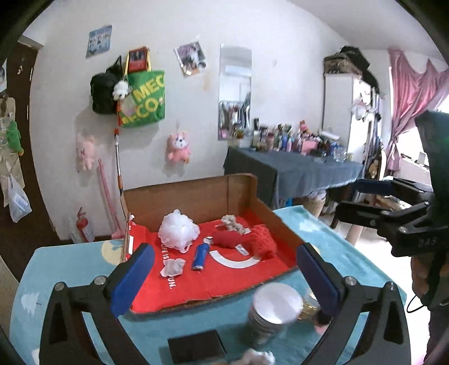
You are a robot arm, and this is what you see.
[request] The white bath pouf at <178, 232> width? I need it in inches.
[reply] 3.5 inches
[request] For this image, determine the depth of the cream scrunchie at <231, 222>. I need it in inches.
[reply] 18.1 inches
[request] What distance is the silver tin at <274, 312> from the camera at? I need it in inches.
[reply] 5.8 inches
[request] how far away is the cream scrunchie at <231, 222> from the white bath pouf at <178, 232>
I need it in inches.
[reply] 6.0 inches
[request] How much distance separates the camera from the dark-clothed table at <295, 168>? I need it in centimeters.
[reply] 94.7 centimeters
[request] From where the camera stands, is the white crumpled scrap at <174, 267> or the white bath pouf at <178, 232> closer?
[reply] The white crumpled scrap
